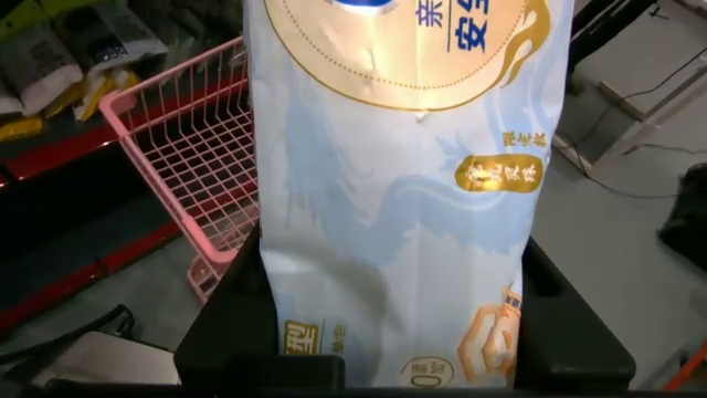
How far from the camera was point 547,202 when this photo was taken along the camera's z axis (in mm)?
1436

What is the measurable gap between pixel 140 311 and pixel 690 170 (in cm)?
217.4

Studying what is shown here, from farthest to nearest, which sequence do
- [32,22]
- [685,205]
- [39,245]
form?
1. [685,205]
2. [39,245]
3. [32,22]

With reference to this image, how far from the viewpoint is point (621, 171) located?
5.259 feet

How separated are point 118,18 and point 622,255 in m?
1.77

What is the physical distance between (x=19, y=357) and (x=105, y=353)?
1.018 ft

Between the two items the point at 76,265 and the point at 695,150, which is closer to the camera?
the point at 76,265

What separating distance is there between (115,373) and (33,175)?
0.43 m

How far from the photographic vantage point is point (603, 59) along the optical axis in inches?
77.11

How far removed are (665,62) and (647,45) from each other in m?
0.14

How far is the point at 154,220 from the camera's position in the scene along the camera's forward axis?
3.609 feet

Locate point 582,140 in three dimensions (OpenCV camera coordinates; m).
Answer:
(1.071, -0.279, 1.639)

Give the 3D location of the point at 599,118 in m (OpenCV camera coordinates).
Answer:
(1.212, -0.401, 1.730)

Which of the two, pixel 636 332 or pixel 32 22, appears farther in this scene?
pixel 636 332

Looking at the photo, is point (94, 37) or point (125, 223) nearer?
point (94, 37)

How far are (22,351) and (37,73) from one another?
674 millimetres

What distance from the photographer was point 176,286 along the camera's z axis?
3.603 ft

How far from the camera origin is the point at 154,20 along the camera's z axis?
32.67 inches

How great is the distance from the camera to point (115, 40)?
0.74 m

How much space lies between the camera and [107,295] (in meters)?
1.05

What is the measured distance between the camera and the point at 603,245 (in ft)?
4.61

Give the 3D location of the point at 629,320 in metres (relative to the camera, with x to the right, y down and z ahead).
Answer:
(1.003, 0.415, 1.285)

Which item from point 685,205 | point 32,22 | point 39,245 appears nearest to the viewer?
point 32,22
